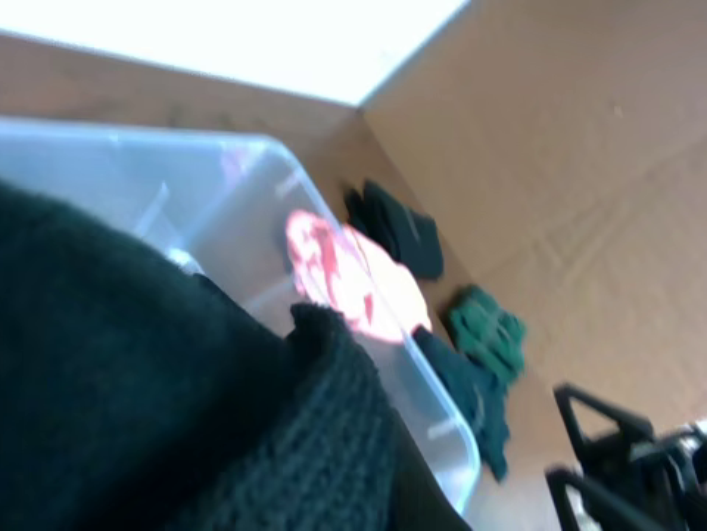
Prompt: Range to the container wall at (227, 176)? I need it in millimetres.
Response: About 367 millimetres.

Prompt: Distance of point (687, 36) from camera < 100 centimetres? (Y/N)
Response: Y.

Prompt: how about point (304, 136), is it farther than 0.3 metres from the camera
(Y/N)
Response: Y.

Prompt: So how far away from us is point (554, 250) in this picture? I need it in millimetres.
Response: About 886 millimetres.

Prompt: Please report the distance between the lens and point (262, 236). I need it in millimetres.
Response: About 394 millimetres.

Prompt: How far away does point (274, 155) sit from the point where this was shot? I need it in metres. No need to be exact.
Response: About 0.37 metres.

